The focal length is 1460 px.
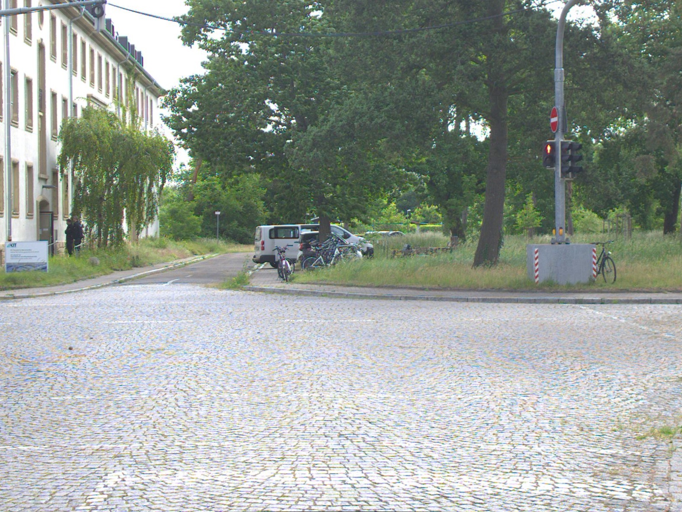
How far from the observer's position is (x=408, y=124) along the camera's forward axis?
37.4 metres

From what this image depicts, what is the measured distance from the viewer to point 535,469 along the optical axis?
9556 mm

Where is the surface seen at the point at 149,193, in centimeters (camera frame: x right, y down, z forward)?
(-844, -273, 6431)

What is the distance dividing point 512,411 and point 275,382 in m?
2.87

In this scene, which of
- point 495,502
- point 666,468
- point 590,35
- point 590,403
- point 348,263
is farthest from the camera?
point 348,263

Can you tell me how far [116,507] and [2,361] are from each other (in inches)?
391

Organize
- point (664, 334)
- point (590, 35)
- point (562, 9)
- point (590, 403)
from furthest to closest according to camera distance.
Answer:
point (562, 9) → point (590, 35) → point (664, 334) → point (590, 403)

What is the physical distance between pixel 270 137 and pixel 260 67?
2.61 m

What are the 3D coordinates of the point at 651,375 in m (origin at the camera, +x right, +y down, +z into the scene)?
(3.29, 1.26, 15.52)

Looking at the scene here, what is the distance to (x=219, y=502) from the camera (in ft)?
27.1

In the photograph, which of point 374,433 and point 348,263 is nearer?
point 374,433

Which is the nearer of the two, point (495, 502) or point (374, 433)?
point (495, 502)

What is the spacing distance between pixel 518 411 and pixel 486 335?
8.38 metres

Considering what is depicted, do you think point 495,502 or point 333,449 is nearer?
point 495,502

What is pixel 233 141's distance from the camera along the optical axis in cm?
5316

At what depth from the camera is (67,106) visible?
6541 centimetres

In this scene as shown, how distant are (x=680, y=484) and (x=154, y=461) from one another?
11.3 feet

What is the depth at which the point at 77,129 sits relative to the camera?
63.8m

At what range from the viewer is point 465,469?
9494 mm

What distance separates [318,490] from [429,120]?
29735 millimetres

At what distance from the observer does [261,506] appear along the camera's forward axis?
806cm

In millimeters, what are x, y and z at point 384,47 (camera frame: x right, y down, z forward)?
(1176, -5634, 39657)

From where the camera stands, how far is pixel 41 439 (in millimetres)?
10876
